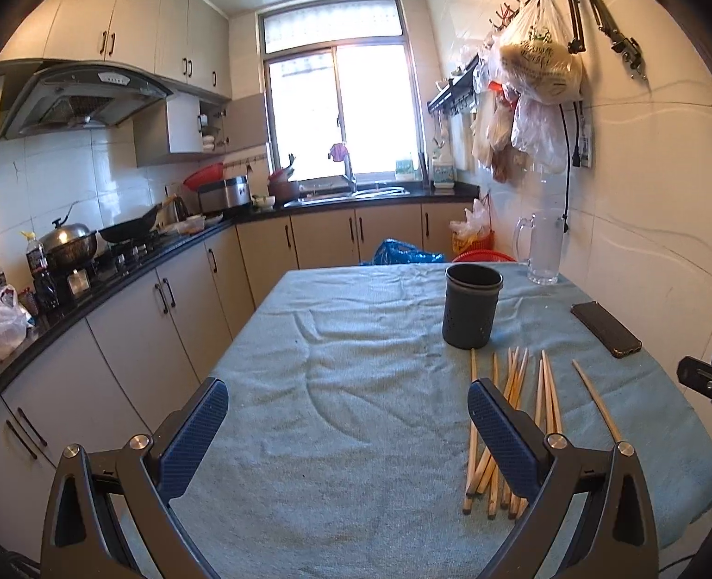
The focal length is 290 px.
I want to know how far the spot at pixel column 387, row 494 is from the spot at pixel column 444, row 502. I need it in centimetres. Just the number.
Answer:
5.0
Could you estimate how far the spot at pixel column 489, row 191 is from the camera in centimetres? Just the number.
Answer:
126.3
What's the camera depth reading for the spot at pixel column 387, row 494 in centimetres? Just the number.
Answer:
19.6
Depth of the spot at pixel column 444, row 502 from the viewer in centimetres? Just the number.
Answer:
18.0
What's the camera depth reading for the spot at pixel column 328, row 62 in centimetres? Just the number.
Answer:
168.5
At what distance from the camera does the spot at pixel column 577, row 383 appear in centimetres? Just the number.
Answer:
27.0
